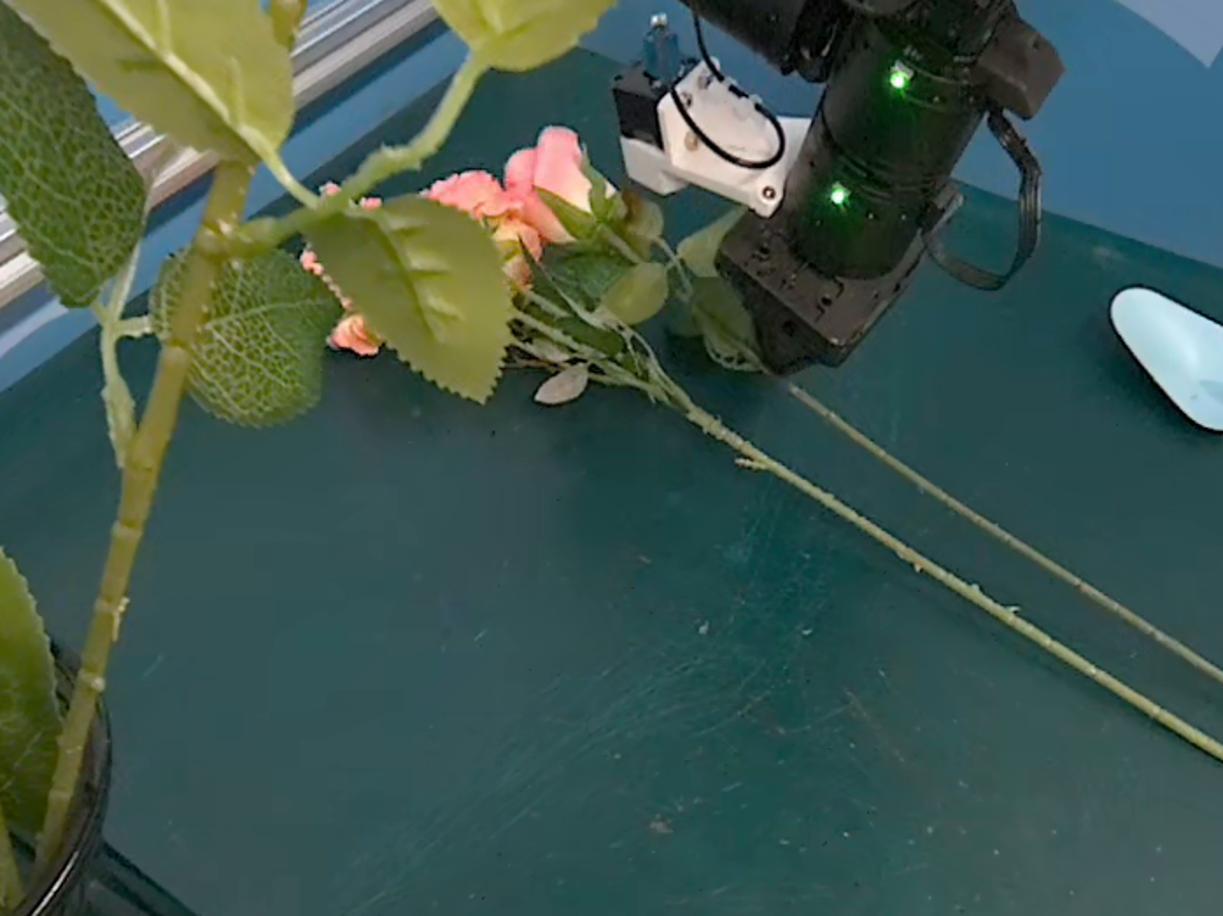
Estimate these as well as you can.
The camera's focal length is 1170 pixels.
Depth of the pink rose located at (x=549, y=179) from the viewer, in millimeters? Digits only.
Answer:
586
